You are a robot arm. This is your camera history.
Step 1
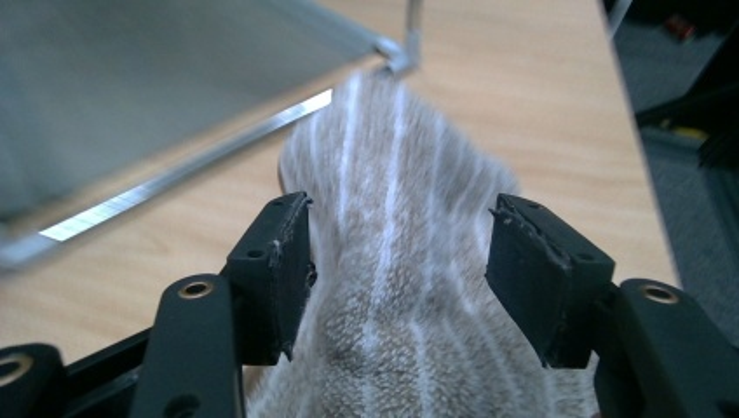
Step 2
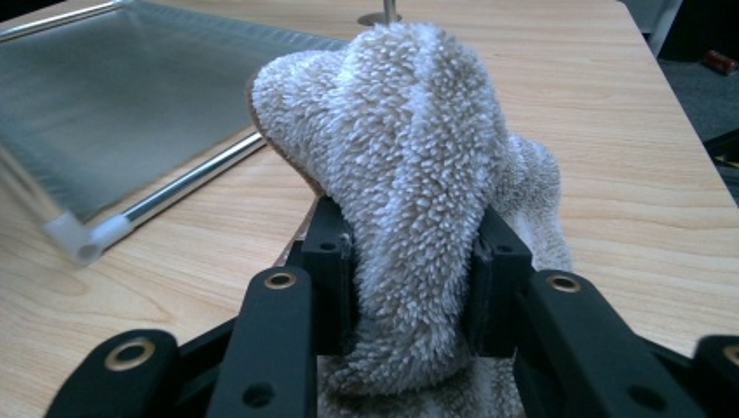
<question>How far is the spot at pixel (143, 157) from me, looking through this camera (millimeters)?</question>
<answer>245</answer>
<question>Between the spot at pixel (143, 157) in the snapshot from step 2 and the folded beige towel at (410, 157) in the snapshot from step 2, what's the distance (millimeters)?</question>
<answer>229</answer>
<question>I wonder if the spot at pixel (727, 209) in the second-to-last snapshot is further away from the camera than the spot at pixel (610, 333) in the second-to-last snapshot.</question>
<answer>Yes.</answer>
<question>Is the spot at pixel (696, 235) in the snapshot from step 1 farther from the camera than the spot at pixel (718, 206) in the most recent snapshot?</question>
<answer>Yes.</answer>
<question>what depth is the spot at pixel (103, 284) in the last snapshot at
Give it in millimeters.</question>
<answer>170</answer>
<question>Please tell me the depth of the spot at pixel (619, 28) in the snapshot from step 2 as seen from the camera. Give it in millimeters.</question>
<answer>348</answer>
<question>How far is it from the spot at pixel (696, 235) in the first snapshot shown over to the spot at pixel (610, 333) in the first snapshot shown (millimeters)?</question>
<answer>1258</answer>
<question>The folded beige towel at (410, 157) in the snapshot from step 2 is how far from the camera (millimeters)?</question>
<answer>78</answer>
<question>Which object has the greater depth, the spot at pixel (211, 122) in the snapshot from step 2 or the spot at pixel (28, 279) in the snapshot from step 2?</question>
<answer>spot at pixel (211, 122) in the snapshot from step 2</answer>
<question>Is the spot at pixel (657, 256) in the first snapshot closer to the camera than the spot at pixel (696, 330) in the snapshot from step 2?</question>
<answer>No.</answer>
